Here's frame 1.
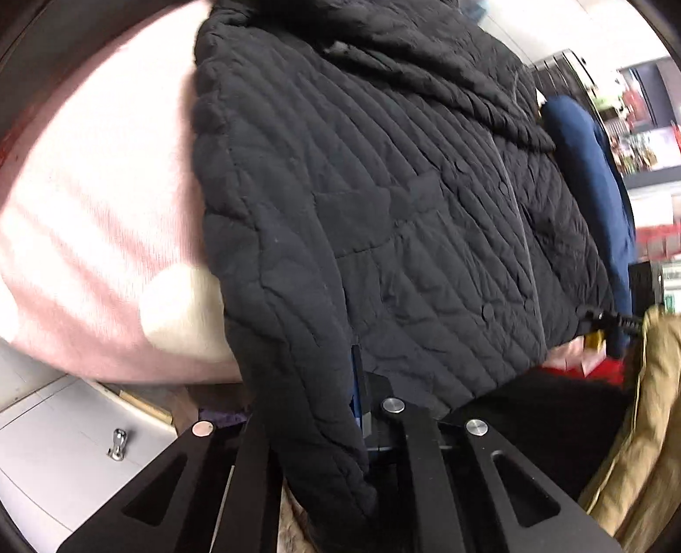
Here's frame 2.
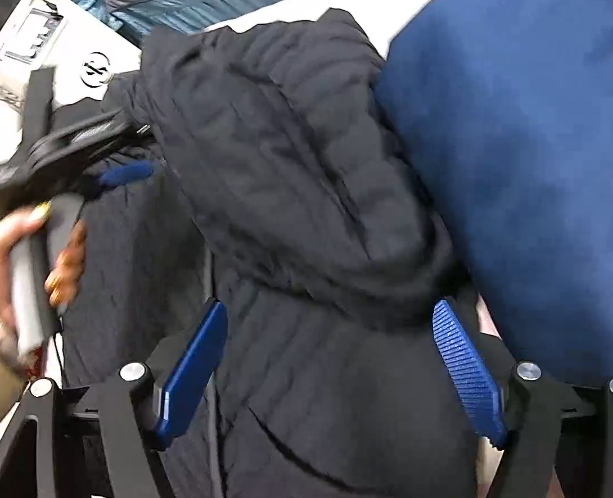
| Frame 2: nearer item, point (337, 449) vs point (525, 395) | Point (525, 395) |
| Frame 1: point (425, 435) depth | 0.065 m |
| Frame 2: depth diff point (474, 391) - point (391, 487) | -0.111 m |
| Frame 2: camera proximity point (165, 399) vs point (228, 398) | Point (165, 399) |
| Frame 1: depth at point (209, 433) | 0.064 m |
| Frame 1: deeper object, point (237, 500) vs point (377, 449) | Point (377, 449) |
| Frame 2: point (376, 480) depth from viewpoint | 0.197 m |
